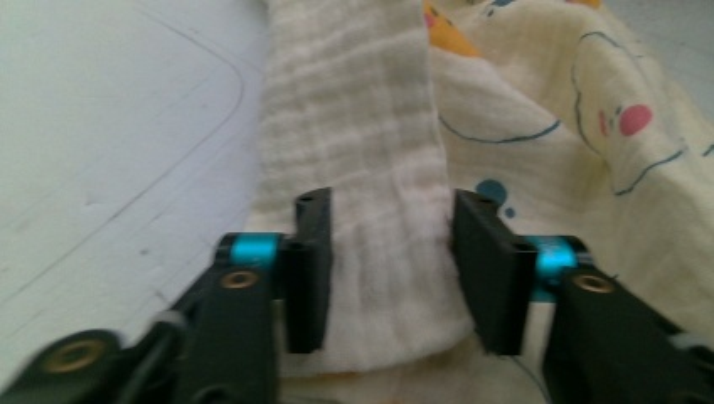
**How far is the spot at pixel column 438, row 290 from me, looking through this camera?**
92 mm, roughly.

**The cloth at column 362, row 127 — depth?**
It's about 112 mm away.

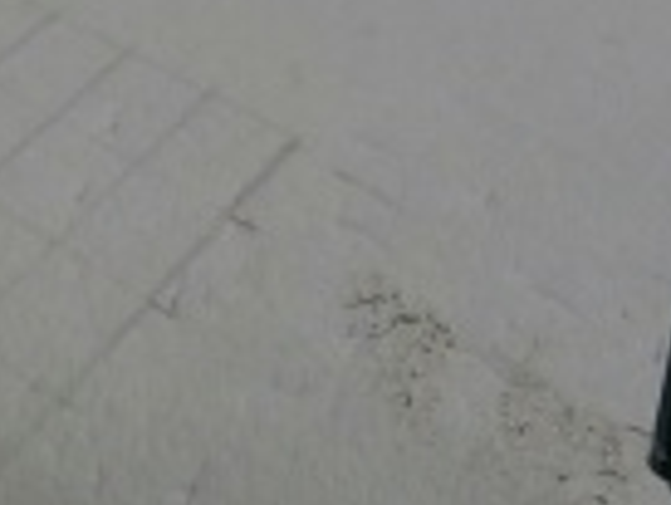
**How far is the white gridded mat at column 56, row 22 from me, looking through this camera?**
214 mm, roughly.

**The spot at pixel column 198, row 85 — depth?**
It's about 209 mm away.

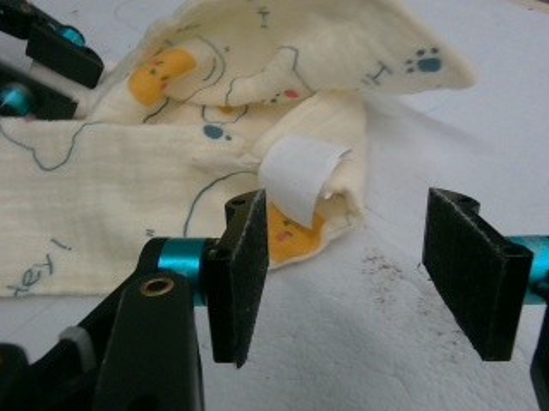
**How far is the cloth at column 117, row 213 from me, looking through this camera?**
170 mm, roughly.

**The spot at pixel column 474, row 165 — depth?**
It's about 187 mm away.

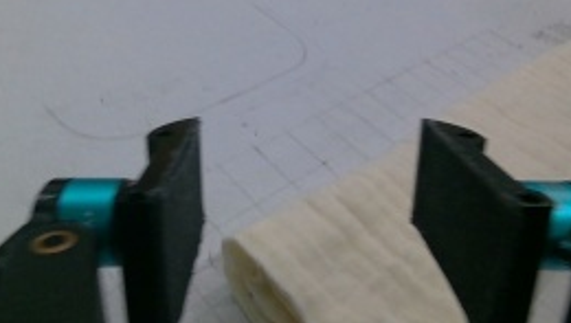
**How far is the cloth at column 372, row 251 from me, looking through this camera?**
157 mm, roughly.

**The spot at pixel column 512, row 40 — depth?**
It's about 331 mm away.

